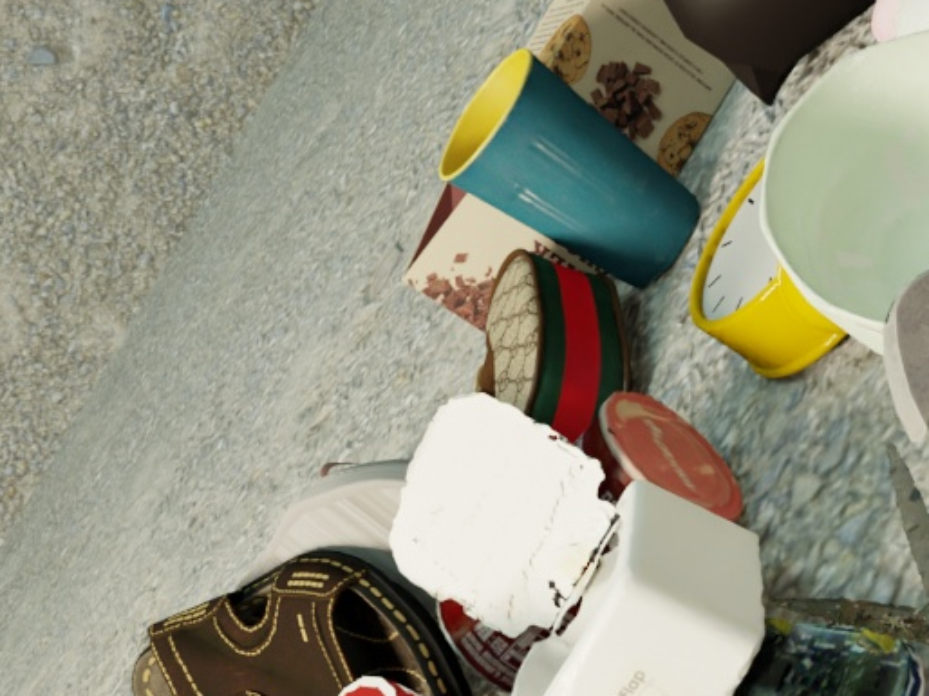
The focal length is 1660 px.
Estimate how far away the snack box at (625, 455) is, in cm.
69.2
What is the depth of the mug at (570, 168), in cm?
86.3
